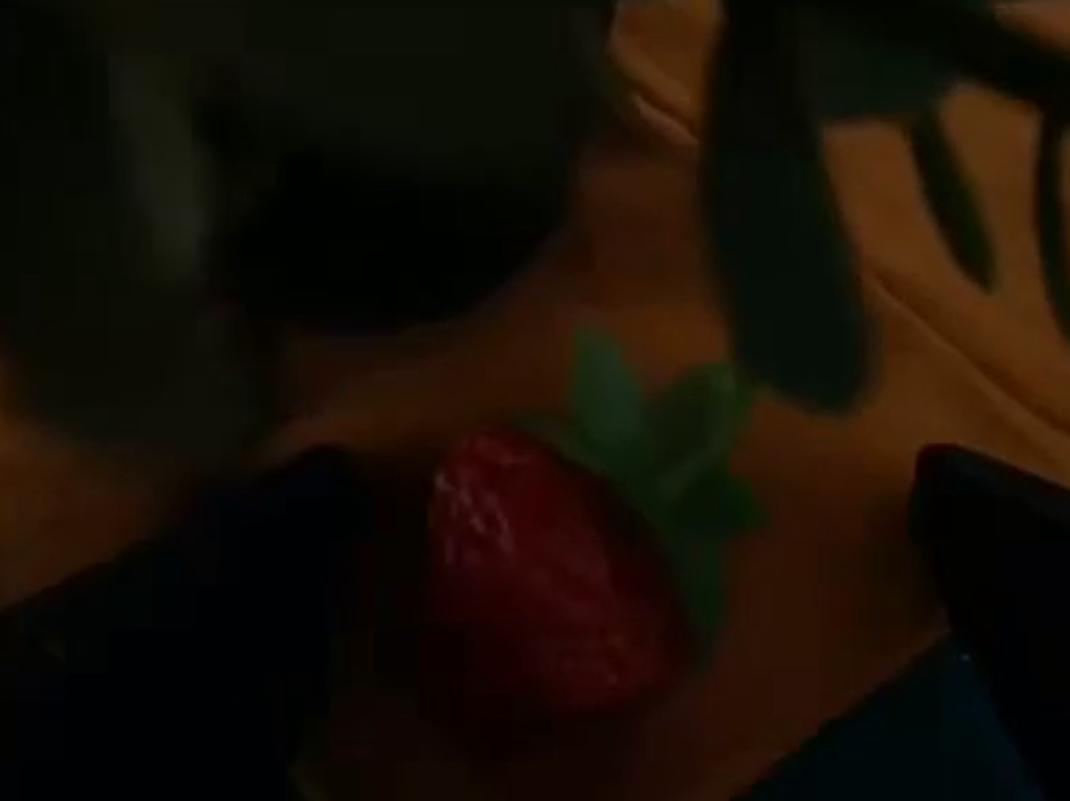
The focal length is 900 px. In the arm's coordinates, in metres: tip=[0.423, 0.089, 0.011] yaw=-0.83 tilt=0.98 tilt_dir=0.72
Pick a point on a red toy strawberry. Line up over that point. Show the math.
Red toy strawberry: pixel (591, 511)
Going straight down, the gripper lands at: (640, 500)
Offset right in the picture ≈ -0.007 m
Offset up in the picture ≈ -0.007 m
Picture right, in the arm's axes = (cos(yaw), sin(yaw)) = (cos(-0.83), sin(-0.83)) = (0.675, -0.738)
Picture up, in the arm's axes = (-sin(yaw), cos(yaw)) = (0.738, 0.675)
Move = offset right × picture right + offset up × picture up = -0.007 × (0.675, -0.738) + (-0.007) × (0.738, 0.675) = (-0.010, 0.000) m
Target = tip + move = (0.423, 0.089) + (-0.010, 0.000) = (0.413, 0.089) m
Length of the move = √((-0.010)² + 0.000²) = 0.010 m
Already lined up (within 0.02 m)? 0.010 < 0.02, so yes
